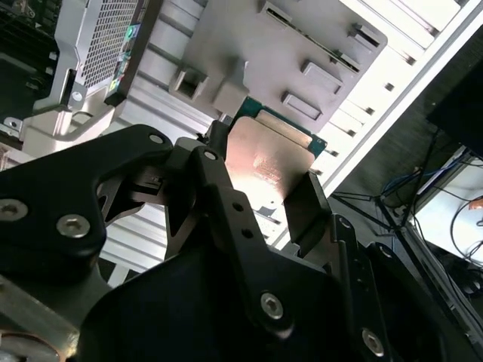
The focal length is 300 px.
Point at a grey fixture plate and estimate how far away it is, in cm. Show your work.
Location: (232, 32)
Edge pixels: (188, 45), (364, 72)
Apparent size = √((364 - 188)² + (72 - 45)²) = 178 px
Actual size ≈ 22.8 cm
Distance from the camera = focal length × actual size / apparent size = 300 × 22.8 / 178 = 38.4 cm
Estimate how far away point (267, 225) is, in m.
0.541
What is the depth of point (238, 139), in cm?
13.6
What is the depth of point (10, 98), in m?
0.317
